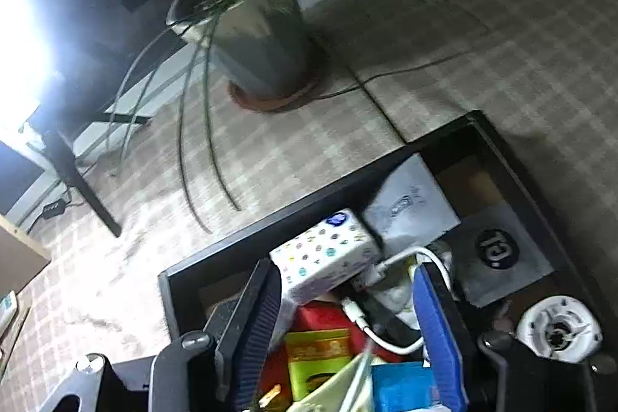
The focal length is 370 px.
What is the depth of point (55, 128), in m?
0.354
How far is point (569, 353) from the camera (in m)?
0.202
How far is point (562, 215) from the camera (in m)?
0.288
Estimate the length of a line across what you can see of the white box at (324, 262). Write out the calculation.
Real size ≈ 4.9 cm
Edges: (306, 231), (337, 284)
Size in the image = √((337 − 306)² + (284 − 231)²) = 61 px
